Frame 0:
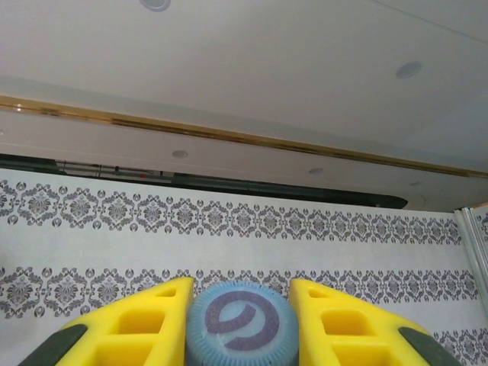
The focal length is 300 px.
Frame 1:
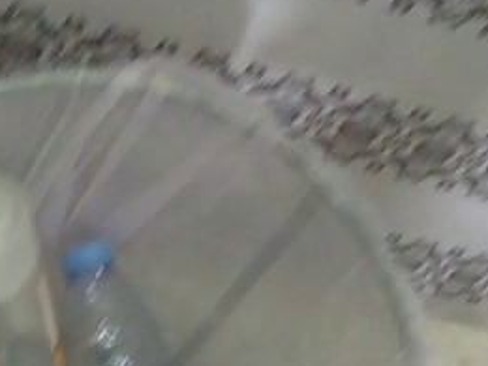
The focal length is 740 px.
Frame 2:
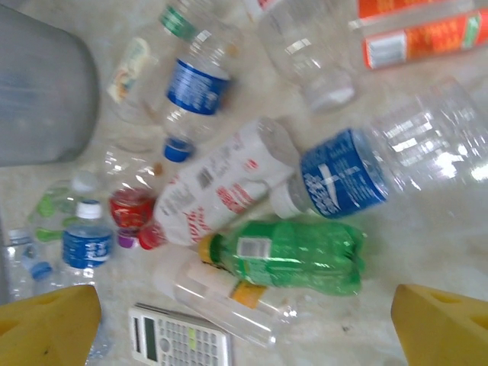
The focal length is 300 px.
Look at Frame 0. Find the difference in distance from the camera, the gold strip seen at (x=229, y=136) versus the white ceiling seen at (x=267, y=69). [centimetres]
Roughly 65 cm.
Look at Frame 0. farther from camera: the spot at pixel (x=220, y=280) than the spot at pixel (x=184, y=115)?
No.
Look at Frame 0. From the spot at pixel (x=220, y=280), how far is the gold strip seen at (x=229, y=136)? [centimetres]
Straight line: 197 cm.
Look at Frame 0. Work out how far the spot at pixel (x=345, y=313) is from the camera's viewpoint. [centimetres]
It's roughly 7 cm from the lens.
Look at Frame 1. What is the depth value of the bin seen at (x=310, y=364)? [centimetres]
Approximately 39 cm.
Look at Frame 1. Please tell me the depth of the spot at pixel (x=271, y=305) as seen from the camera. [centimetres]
42 cm.
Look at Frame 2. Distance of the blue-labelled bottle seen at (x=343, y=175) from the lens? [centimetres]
About 22 cm.
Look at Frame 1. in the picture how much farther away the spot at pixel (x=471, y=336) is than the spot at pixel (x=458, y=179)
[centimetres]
Just about 16 cm.
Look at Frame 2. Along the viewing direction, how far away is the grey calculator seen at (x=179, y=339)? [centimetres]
That's 38 cm.
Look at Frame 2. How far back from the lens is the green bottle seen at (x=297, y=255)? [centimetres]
Somewhere near 25 cm.
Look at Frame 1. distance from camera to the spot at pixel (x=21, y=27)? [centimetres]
45 cm.
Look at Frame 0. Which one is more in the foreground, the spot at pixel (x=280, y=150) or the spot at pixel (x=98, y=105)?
The spot at pixel (x=98, y=105), I think.
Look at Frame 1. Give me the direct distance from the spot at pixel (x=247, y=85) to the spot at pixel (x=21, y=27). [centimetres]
~15 cm
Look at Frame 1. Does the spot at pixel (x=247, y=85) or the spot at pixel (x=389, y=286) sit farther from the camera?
The spot at pixel (x=247, y=85), by depth.
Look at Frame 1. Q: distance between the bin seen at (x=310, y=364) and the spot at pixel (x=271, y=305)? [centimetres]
The distance is about 5 cm.
